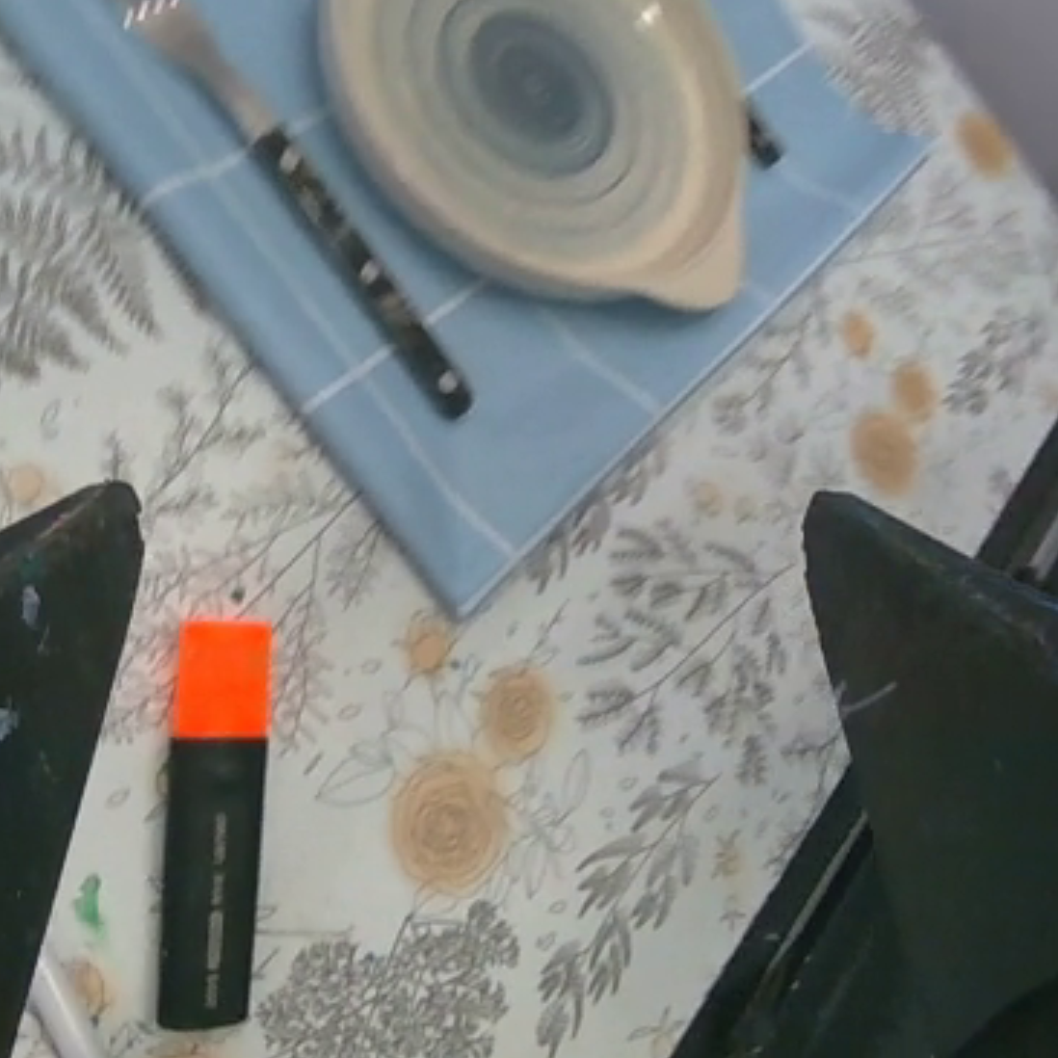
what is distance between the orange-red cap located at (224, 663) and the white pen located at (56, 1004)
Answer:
9.2cm
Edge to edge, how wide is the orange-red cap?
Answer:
2.6cm
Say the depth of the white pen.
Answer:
28.3cm
